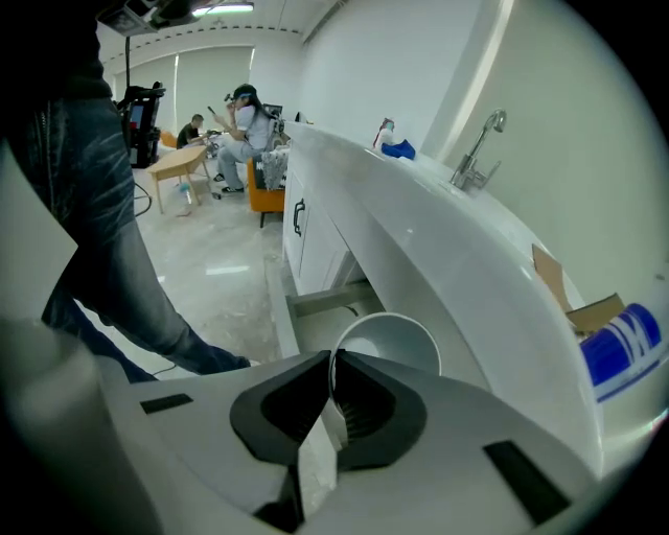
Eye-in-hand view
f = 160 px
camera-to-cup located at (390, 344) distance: 0.122 meters.
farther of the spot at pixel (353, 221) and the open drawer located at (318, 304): The open drawer located at (318, 304).
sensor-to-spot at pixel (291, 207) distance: 0.646 meters.
